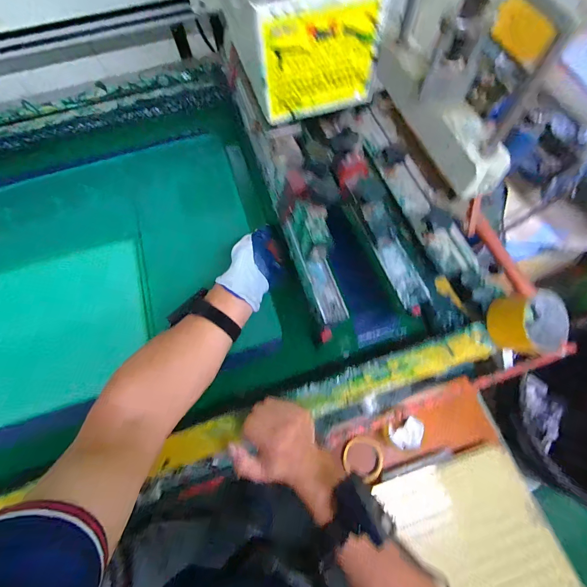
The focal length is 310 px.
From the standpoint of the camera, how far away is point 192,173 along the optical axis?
653 millimetres

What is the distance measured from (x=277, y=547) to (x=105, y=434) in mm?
471

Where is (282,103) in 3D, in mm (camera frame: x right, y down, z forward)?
(-12, -218, 364)

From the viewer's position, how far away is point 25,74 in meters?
0.748

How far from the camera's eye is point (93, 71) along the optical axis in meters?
0.783

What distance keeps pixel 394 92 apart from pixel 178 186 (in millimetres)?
489

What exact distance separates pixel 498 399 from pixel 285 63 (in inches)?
39.86

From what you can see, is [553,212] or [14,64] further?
[553,212]

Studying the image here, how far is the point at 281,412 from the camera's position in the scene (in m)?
0.378

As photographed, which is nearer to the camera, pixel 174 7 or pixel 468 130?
pixel 468 130

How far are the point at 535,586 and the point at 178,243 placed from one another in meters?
0.984

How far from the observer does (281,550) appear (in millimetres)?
575

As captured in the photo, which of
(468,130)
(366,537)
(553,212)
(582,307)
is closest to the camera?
(366,537)

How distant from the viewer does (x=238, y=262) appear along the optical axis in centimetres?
45.1

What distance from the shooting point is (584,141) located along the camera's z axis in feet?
2.434

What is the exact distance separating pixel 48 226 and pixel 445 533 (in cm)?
109.8

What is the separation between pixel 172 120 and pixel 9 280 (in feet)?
1.688

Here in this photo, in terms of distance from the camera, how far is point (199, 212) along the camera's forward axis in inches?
24.73

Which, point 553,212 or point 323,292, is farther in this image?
point 553,212

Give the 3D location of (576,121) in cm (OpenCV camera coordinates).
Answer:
(71.1, -42.9, 77.6)

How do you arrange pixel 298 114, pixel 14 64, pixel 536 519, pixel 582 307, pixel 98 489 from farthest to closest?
pixel 582 307, pixel 14 64, pixel 536 519, pixel 298 114, pixel 98 489

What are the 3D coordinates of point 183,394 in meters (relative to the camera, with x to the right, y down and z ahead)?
(-0.131, 0.122, 0.370)

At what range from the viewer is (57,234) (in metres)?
0.694
